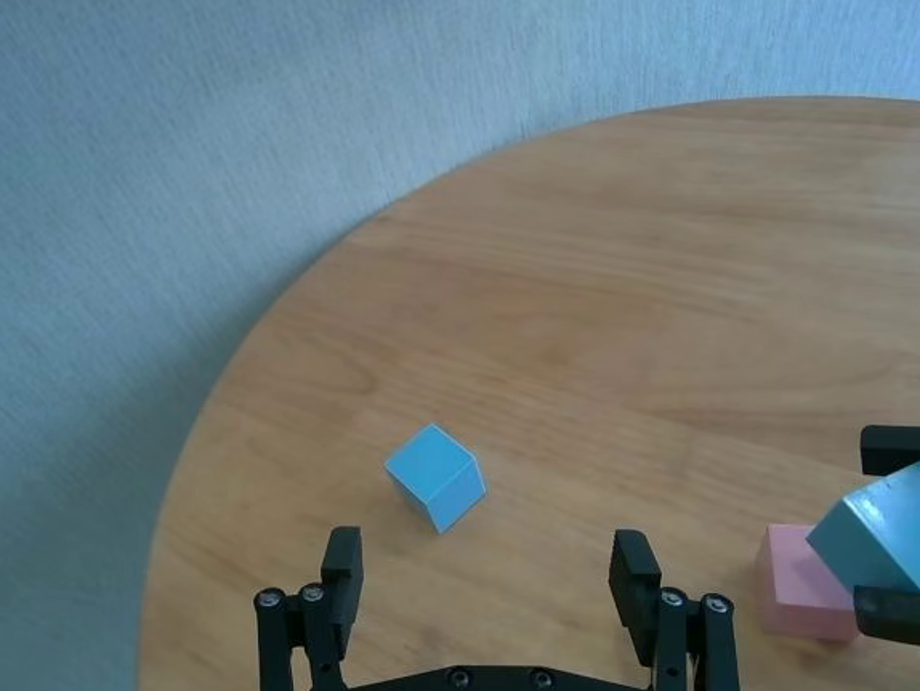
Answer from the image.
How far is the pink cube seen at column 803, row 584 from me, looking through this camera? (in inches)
8.4 in.

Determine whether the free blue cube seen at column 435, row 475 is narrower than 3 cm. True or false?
False.

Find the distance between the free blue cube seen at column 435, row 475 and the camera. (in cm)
27.3 cm.

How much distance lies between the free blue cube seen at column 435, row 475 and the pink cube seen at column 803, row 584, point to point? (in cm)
14.4 cm.

